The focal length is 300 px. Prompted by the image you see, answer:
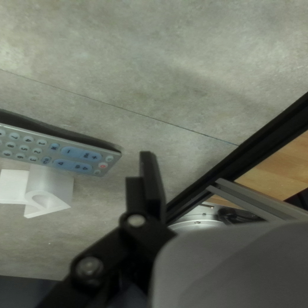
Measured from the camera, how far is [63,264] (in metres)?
0.644

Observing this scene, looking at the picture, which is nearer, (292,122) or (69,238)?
(292,122)

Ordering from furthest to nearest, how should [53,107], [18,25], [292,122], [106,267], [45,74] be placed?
1. [292,122]
2. [53,107]
3. [45,74]
4. [18,25]
5. [106,267]

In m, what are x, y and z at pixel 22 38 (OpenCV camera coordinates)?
(-0.095, -0.083, 0.216)

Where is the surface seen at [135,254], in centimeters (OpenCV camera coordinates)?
(-0.6, 3.5, 10.5)

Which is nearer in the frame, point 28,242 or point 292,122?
point 292,122

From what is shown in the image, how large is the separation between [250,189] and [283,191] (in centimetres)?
13.6

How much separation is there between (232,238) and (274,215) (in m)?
0.216

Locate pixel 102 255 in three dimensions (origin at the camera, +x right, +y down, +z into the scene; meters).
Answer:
(-0.017, 0.034, 0.101)

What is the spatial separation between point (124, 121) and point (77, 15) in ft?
0.365

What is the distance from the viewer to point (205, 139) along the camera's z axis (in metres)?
0.327

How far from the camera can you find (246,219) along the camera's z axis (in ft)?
1.523

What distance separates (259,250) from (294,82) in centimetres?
22.9

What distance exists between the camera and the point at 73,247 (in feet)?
1.847

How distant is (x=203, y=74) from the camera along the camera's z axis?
0.845 feet

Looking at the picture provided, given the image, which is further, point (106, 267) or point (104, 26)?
point (104, 26)

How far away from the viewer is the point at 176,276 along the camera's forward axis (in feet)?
0.245

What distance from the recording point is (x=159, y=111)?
288 millimetres

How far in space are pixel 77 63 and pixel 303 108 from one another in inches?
7.82

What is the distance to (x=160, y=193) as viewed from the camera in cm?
12.0

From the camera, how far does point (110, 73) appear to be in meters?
0.248

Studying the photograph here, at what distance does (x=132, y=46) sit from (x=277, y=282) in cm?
19.6

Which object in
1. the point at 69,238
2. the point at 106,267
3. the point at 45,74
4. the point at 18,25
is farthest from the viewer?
the point at 69,238
